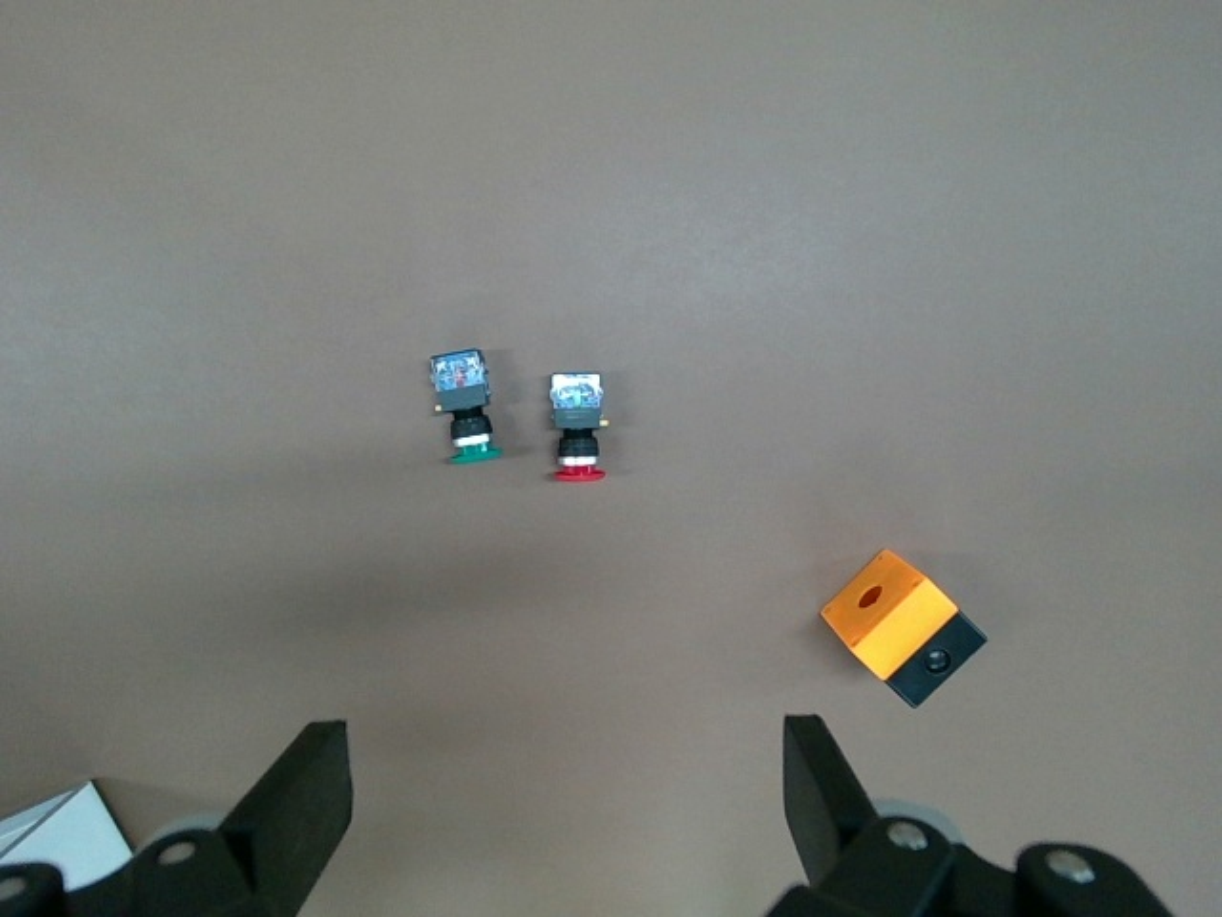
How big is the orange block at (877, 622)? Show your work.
Physical span ≈ 7.1 cm
Edges: (850, 650), (924, 576)
Span in pixels = √((924 − 850)² + (650 − 576)²) = 105 px
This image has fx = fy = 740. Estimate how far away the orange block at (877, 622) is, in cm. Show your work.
Depth = focal length × physical span ÷ span in pixels = 740 × 7.1 ÷ 105 = 50.0 cm
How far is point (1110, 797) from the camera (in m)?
0.606
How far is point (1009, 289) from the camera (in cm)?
53.4
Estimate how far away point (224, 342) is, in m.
0.529
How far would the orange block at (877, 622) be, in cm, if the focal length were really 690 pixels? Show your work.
Depth = focal length × physical span ÷ span in pixels = 690 × 7.1 ÷ 105 = 46.7 cm
